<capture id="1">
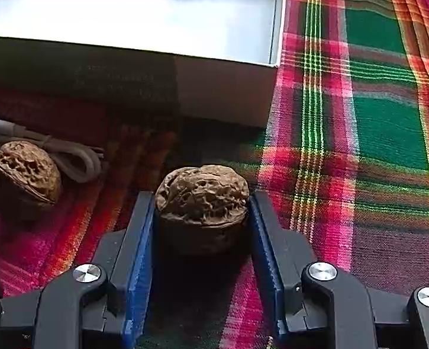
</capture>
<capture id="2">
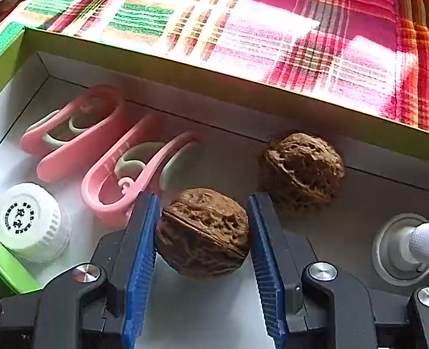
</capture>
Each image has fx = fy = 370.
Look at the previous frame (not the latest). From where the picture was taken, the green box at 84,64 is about 13.5 centimeters away.
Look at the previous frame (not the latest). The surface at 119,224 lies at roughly 13.0 centimeters from the camera.
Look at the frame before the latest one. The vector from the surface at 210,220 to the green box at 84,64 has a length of 8.1 centimeters.
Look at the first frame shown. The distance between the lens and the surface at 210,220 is 10.8 centimeters.
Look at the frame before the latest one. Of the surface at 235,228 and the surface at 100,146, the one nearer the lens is the surface at 235,228.
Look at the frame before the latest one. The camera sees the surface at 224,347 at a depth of 11.0 centimeters.
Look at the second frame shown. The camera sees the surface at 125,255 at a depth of 9.0 centimeters.
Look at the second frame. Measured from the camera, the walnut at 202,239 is 10.9 centimeters away.
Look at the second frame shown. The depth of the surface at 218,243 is 10.8 centimeters.
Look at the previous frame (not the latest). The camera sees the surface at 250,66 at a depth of 12.1 centimeters.
